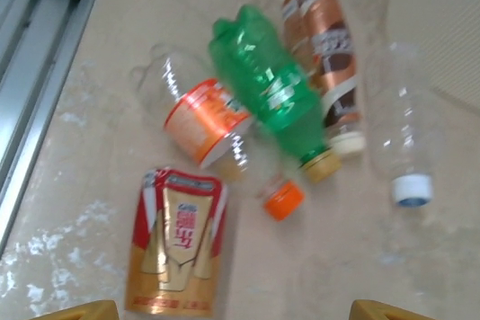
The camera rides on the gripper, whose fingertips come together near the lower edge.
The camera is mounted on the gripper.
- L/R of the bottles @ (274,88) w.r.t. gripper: right
